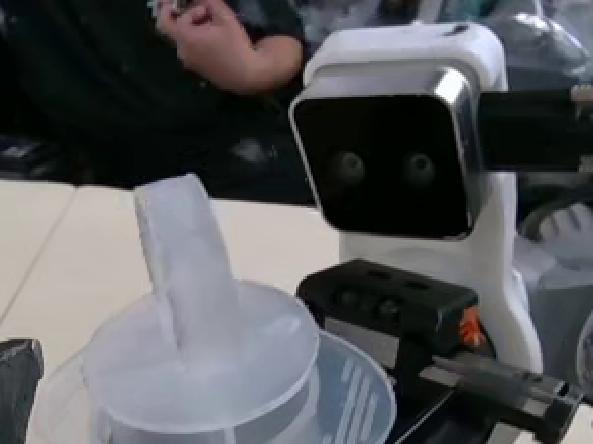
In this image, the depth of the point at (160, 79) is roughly 1.027 m.
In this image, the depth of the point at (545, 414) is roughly 0.163 m.
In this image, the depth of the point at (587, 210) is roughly 0.279 m.
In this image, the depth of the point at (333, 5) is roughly 1.501 m.
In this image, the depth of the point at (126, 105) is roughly 1.028 m.
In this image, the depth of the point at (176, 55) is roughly 1.027 m.
